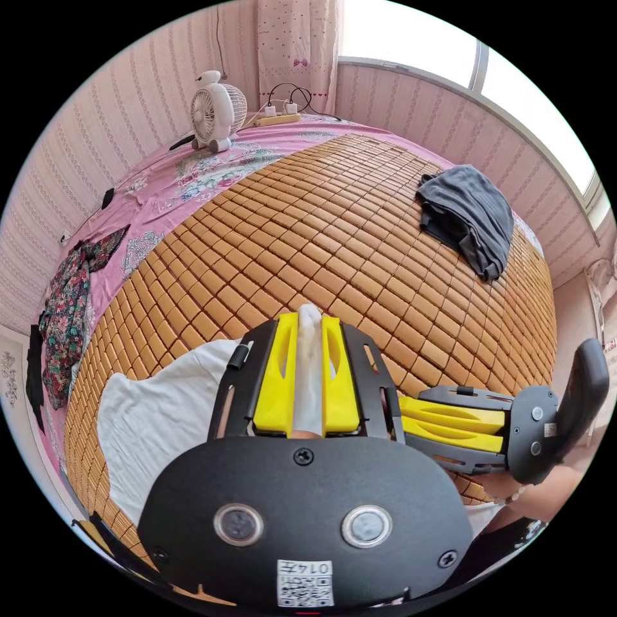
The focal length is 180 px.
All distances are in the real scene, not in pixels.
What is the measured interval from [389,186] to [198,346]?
1.547 feet

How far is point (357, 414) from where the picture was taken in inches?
2.51

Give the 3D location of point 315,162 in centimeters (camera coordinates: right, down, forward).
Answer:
(1.1, -38.0, 35.9)

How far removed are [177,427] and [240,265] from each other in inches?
9.35

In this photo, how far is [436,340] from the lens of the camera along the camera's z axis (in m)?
0.200

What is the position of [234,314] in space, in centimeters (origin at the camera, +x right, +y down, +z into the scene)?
(-9.7, 0.1, 21.9)

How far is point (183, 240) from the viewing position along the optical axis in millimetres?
271

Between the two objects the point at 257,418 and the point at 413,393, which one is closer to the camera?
the point at 257,418

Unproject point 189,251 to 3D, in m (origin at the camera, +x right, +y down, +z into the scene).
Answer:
(-0.209, -0.107, 0.260)

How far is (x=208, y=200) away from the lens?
315mm

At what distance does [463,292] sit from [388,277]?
0.136 meters

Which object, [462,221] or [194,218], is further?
[194,218]

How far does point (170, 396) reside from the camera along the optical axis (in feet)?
0.567

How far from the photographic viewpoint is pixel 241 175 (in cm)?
34.6

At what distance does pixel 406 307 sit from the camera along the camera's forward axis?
0.218 metres

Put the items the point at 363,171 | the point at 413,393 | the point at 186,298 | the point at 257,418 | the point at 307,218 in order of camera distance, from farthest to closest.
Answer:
the point at 363,171 > the point at 307,218 > the point at 186,298 > the point at 413,393 > the point at 257,418

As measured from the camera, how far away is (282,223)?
0.895 ft

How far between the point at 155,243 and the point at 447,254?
0.568 meters

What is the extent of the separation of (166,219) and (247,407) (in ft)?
1.546

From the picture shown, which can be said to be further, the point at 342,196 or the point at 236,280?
the point at 342,196

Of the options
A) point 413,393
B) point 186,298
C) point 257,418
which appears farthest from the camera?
point 186,298

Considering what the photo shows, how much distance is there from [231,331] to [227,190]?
33.0 cm

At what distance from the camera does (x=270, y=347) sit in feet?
0.302
